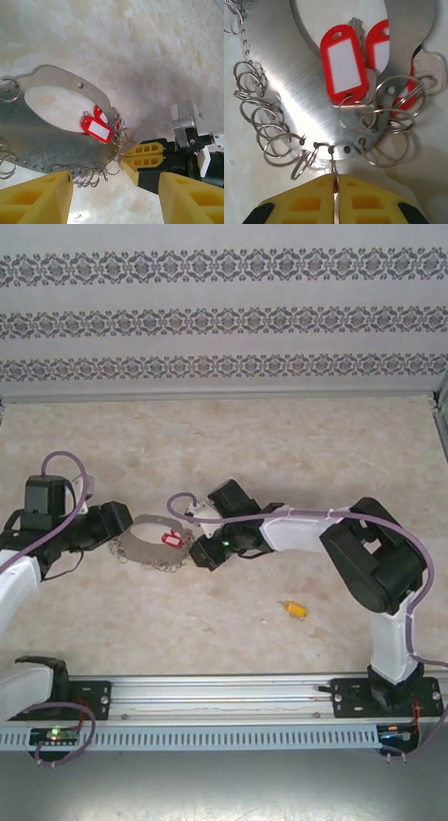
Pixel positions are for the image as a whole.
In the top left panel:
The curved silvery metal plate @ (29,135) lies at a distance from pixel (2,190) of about 131 mm.
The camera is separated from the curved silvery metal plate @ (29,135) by 194 mm.
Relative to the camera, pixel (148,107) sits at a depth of 326 mm.
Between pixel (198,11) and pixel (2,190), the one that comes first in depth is pixel (2,190).
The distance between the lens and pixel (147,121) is 323 mm.
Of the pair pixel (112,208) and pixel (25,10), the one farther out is pixel (112,208).
